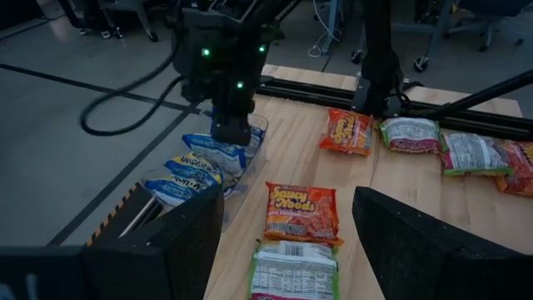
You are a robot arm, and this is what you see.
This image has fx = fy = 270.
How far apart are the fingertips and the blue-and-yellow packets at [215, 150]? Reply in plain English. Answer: Straight-line range from the fingertips to the blue-and-yellow packets at [215, 150]: 0.422 m.
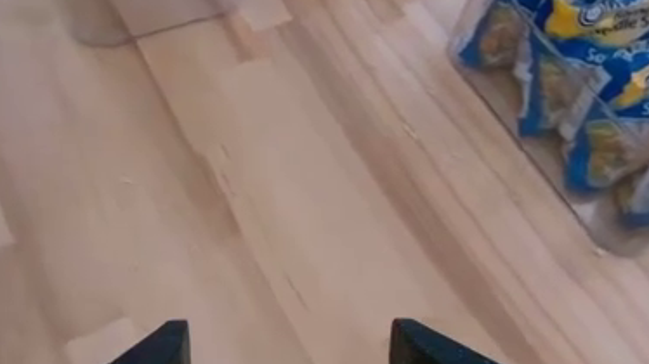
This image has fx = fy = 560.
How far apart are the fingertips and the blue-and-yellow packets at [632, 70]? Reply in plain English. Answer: Straight-line range from the fingertips to the blue-and-yellow packets at [632, 70]: 0.375 m.
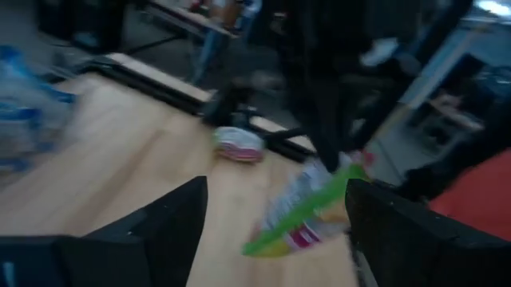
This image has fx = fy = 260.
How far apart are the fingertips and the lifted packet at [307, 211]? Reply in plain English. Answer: Straight-line range from the fingertips to the lifted packet at [307, 211]: 0.107 m.
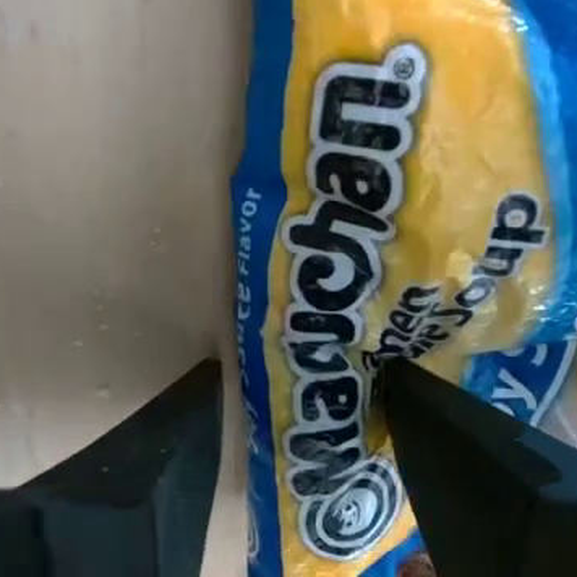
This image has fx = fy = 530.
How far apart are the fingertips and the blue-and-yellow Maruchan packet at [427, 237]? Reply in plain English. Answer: Straight-line range from the fingertips to the blue-and-yellow Maruchan packet at [427, 237]: 0.041 m.
